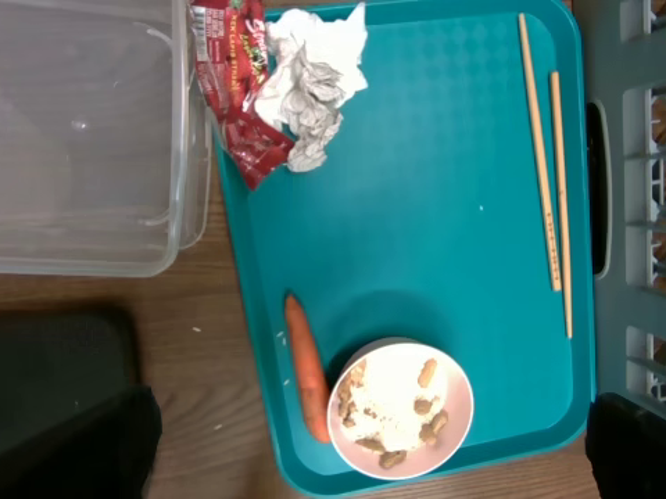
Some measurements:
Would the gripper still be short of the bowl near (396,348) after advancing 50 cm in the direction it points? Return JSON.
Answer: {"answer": false}
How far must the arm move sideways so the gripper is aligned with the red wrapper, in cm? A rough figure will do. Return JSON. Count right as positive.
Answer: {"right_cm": -10}
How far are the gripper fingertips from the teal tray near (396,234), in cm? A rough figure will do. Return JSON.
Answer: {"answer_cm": 29}
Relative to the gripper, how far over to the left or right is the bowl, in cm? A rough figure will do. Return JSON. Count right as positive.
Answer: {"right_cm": 2}
